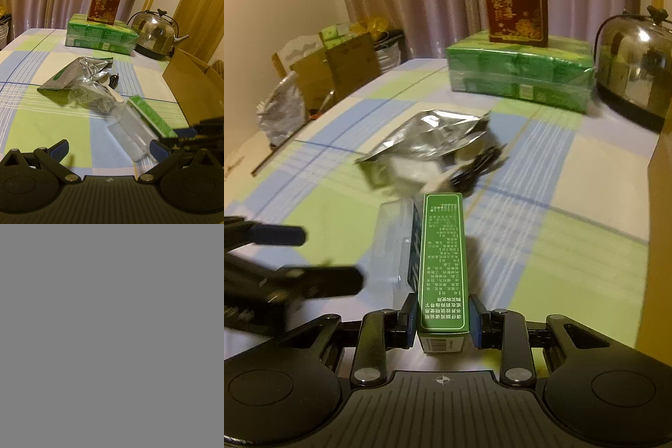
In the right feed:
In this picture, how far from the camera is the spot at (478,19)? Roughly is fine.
I'd estimate 1.05 meters.
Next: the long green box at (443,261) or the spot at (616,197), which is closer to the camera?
I'd say the long green box at (443,261).
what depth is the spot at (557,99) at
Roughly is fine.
That's 0.37 meters.
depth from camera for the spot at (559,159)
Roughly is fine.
Around 0.30 meters.
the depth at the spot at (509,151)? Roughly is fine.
Somewhere near 0.32 meters.
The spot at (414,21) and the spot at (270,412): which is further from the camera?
The spot at (414,21) is deeper.
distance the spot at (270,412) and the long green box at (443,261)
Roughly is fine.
The distance is about 0.10 meters.
